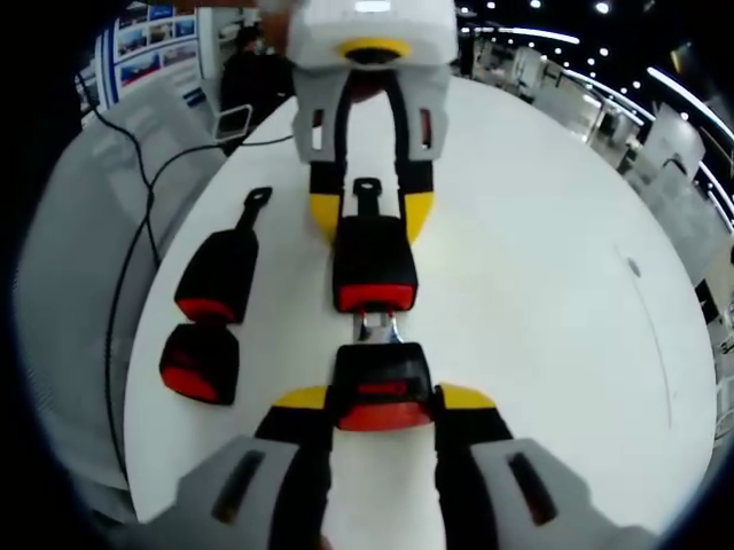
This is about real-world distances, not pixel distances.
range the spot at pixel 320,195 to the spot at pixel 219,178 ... 21 centimetres
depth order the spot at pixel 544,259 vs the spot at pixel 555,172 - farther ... The spot at pixel 555,172
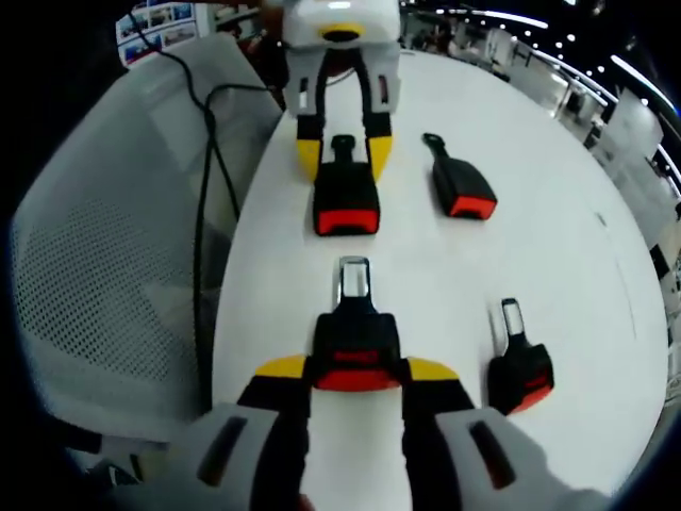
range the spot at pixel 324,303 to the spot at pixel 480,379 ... 12 centimetres
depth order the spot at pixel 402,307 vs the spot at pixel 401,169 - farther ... The spot at pixel 401,169
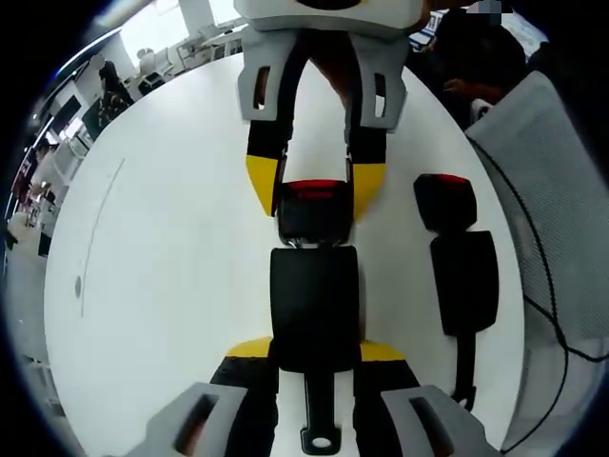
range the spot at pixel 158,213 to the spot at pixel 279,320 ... 17 centimetres
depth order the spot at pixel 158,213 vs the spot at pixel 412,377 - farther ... The spot at pixel 158,213
